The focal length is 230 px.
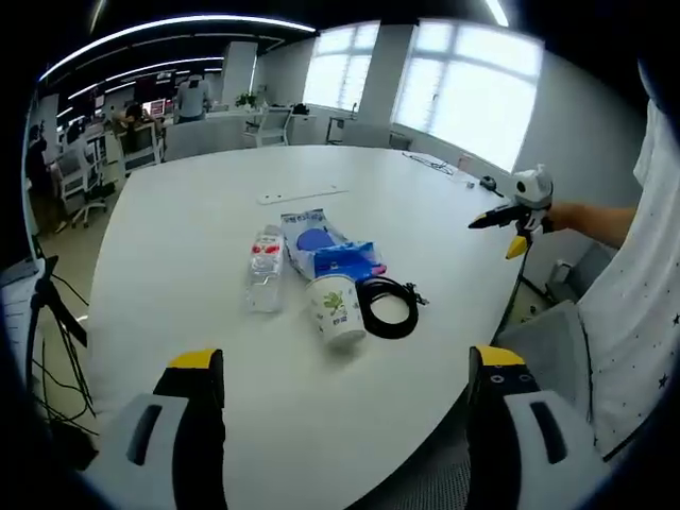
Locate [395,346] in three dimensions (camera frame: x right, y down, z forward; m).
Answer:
(0.070, 0.135, 0.295)

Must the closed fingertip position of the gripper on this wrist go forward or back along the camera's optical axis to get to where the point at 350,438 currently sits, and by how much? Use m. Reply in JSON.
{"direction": "forward", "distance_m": 0.059}

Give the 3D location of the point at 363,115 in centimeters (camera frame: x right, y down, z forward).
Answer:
(26.0, -204.9, 288.9)

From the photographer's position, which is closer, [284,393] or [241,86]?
[284,393]

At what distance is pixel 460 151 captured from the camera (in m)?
2.129

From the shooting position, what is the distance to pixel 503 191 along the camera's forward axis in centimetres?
189.4

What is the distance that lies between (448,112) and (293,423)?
2.936 m

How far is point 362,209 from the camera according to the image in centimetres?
61.6

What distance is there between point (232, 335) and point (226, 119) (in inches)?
45.25

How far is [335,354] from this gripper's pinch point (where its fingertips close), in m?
0.168

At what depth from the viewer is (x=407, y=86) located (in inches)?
90.53

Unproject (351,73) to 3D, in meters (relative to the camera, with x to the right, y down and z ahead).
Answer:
(0.078, -2.978, 2.856)

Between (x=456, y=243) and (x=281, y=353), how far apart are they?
53.7 cm

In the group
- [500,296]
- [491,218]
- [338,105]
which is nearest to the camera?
[491,218]

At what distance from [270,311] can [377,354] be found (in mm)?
162

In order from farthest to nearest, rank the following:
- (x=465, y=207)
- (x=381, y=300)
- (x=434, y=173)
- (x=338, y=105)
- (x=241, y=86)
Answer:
(x=241, y=86) > (x=338, y=105) > (x=434, y=173) > (x=465, y=207) > (x=381, y=300)

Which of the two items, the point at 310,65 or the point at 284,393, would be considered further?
the point at 310,65

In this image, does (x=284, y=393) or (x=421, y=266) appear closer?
(x=284, y=393)

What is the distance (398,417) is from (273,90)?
6.395 m

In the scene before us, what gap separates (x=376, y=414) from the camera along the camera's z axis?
212 millimetres

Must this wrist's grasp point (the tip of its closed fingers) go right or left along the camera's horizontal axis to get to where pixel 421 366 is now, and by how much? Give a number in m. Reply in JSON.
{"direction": "right", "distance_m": 0.108}

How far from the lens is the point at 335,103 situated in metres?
3.317

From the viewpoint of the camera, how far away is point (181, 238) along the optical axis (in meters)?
0.370

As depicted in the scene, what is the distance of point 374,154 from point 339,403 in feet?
4.372

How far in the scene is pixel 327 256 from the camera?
347 mm

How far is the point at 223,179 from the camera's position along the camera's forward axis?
62.4cm

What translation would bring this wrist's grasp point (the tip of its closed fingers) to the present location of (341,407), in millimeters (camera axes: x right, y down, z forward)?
(-3, 128, 89)
